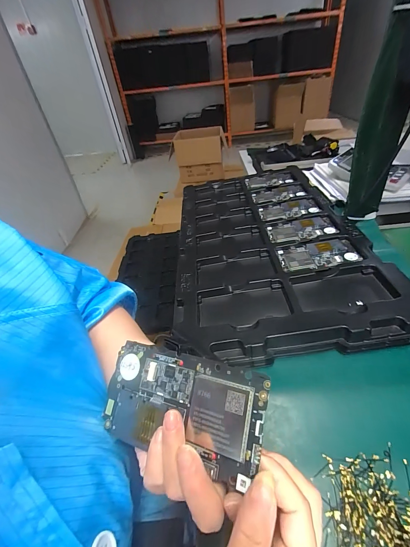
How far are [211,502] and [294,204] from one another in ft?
1.746

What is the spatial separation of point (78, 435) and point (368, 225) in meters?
0.552

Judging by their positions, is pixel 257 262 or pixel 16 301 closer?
pixel 16 301

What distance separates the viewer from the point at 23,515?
14.2 cm

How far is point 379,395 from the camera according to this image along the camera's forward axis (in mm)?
268

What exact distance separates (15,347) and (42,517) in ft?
0.338

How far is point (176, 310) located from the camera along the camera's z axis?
0.392 meters

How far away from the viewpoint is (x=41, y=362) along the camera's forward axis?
7.95 inches

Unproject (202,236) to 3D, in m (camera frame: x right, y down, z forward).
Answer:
(-0.002, -0.078, 0.517)

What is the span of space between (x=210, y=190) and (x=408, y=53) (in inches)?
18.24

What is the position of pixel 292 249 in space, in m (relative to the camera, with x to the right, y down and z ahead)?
(0.159, -0.045, 0.441)

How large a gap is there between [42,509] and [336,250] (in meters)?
0.445

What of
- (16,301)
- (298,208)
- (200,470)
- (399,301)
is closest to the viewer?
(200,470)

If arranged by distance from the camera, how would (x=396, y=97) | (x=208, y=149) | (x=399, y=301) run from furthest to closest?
(x=208, y=149)
(x=396, y=97)
(x=399, y=301)

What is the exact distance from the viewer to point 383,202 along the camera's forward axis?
0.533m

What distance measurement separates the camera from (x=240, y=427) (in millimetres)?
157

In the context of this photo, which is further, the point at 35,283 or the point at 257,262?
the point at 257,262

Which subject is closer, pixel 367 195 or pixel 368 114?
pixel 368 114

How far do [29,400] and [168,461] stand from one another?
0.101m

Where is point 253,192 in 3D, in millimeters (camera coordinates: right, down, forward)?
(127, -209, 635)

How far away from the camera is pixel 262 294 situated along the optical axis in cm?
39.1

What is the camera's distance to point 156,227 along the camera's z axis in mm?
1208

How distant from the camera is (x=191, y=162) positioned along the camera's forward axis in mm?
1861
